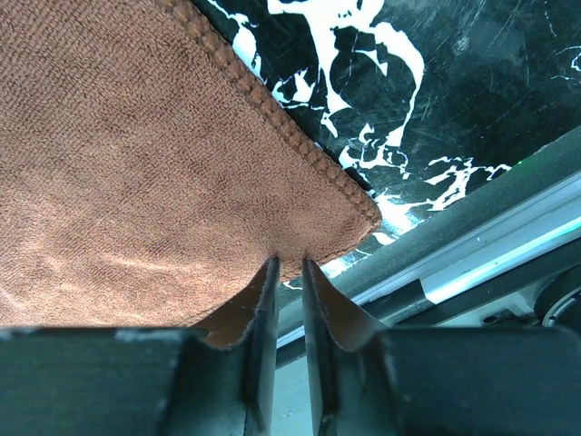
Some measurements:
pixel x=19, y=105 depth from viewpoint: 10.1 cm
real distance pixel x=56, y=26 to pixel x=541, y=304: 20.2 cm
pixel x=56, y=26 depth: 8.8 cm
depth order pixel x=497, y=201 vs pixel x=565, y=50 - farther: Pixel x=497, y=201
